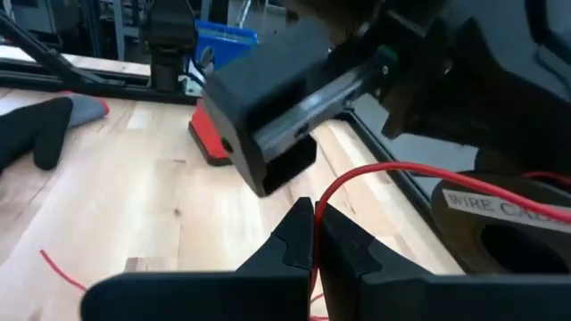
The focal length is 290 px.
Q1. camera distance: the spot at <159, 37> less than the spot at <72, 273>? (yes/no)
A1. no

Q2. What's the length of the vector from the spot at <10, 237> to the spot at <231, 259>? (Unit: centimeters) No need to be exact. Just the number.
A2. 19

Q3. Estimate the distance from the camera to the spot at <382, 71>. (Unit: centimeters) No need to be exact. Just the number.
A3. 10

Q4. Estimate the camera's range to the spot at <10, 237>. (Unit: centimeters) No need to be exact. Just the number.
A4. 25

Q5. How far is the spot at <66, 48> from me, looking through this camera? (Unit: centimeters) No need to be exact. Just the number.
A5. 205

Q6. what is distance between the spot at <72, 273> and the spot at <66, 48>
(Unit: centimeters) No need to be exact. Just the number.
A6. 246

